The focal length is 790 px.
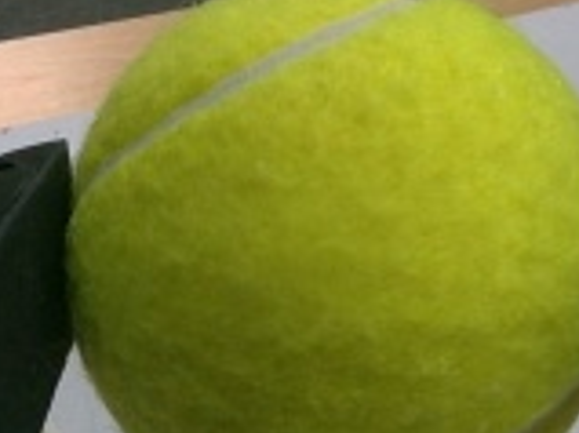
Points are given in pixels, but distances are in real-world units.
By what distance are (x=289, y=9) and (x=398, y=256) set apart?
0.101ft

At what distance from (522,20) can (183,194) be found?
51.1 cm

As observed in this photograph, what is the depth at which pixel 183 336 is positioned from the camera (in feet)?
0.28

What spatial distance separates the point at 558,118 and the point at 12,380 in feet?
0.22

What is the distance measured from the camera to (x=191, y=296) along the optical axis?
0.08 meters

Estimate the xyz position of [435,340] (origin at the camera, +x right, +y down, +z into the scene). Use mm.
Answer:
(15, 12, 79)

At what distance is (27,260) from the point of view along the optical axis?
3.52 inches

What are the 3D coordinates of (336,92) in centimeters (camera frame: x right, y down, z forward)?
(0.5, -1.2, 8.0)

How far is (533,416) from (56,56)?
1.425 ft

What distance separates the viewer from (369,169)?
0.258 ft

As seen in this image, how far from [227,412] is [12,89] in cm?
40.1

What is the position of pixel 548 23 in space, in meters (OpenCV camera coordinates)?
(0.176, -0.130, 0.546)

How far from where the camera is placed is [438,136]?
0.263 feet

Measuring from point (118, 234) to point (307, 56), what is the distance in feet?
0.09

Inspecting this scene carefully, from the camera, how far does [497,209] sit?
81 millimetres

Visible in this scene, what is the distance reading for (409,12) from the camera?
87 mm

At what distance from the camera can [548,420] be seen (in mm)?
90

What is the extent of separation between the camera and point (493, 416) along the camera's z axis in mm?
83
